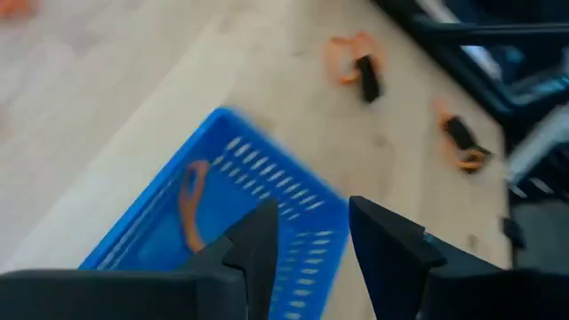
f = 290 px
[request] So is the blue basket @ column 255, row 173 left of the fingers, or right of them?
[reply] left
[request] How much more forward travel do the fingers need to be level with the blue basket, in inches?
[reply] 3.4
